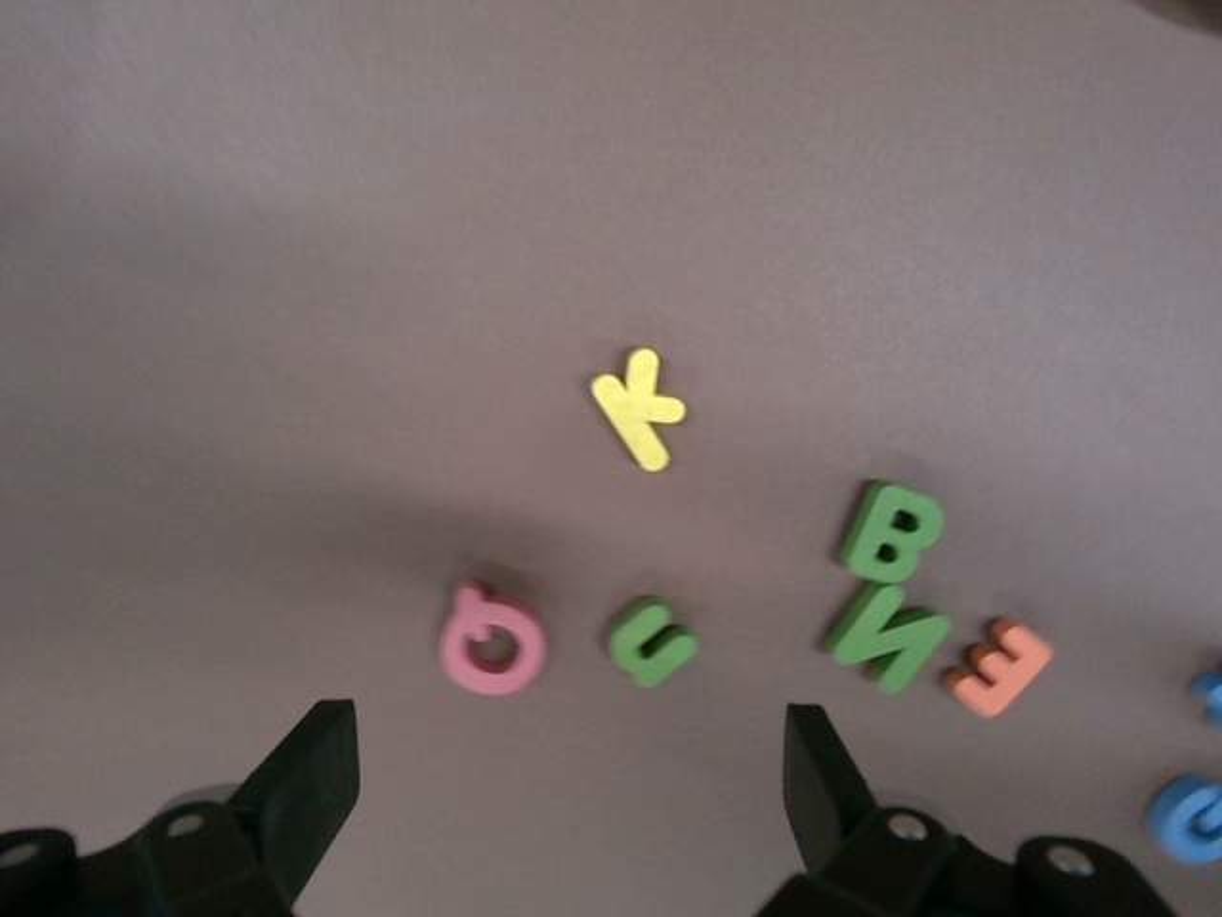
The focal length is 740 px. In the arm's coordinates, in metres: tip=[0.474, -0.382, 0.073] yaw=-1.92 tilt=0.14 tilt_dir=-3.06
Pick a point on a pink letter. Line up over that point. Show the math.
Pink letter: pixel (482, 612)
Spot straight below the gripper: (571, 602)
Error right in the image ≈ -0.028 m
Error up in the image ≈ 0.001 m
Image right, in the arm's axes = (cos(yaw), sin(yaw)) = (cos(-1.92), sin(-1.92)) = (-0.342, -0.940)
Image up, in the arm's axes = (-sin(yaw), cos(yaw)) = (0.940, -0.342)
Move = error right × image right + error up × image up = -0.028 × (-0.342, -0.940) + 0.001 × (0.940, -0.342) = (0.011, 0.026) m
Goal = tip + move = (0.474, -0.382) + (0.011, 0.026) = (0.485, -0.356) m
Distance to move = √(0.011² + 0.026²) = 0.028 m
Lined up before moving (within 0.02 m)? 0.028 ≥ 0.02, so no
